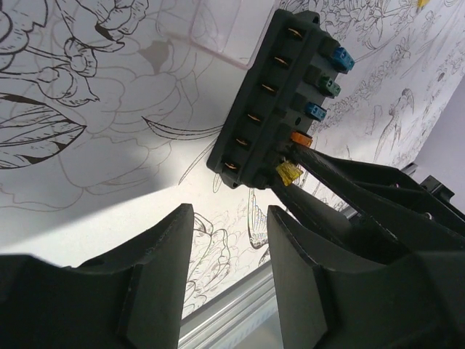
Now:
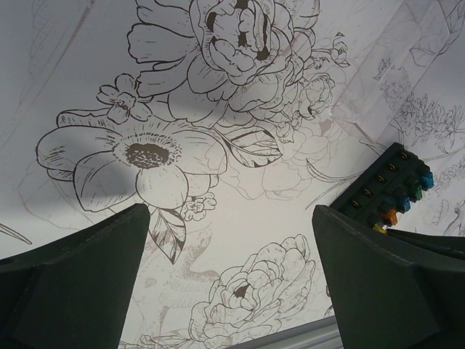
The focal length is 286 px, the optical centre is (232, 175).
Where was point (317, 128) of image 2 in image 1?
[141, 62]
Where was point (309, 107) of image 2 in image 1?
[100, 25]
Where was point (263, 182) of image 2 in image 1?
[71, 178]
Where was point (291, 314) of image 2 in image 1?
[215, 283]
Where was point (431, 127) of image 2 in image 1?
[349, 17]
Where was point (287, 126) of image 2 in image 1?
[63, 74]
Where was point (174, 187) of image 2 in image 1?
out of view
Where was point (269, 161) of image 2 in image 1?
[61, 145]
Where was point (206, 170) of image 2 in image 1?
out of view
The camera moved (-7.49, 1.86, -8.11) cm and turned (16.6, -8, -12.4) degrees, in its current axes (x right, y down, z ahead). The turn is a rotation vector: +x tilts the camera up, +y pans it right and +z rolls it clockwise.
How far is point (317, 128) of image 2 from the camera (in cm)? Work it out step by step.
In image 1: (141, 62)
Lens distortion: small
With the camera's turn undone = (141, 62) rotated by (-16.6, 8, 12.4) degrees = (203, 141)
Shift in x = 203 - 317 = -114 px
Pixels from centre = 203 - 232 = -29 px
Depth = (focal length · move right - pixels from centre · move ahead) / shift = (286 · (-7.49) - (-29) · (-8.11)) / (-114) = (-2142.14 - 235.19) / (-114) = -2377.33 / (-114) = 20.9 cm
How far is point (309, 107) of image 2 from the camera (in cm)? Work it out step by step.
In image 1: (100, 25)
Lens distortion: small
With the camera's turn undone = (100, 25) rotated by (-16.6, 8, 12.4) degrees = (178, 106)
Shift in x = 178 - 309 = -131 px
Pixels from centre = 178 - 232 = -54 px
Depth = (focal length · move right - pixels from centre · move ahead) / shift = (286 · (-7.49) - (-54) · (-8.11)) / (-131) = (-2142.14 - 437.94) / (-131) = -2580.08 / (-131) = 19.7 cm
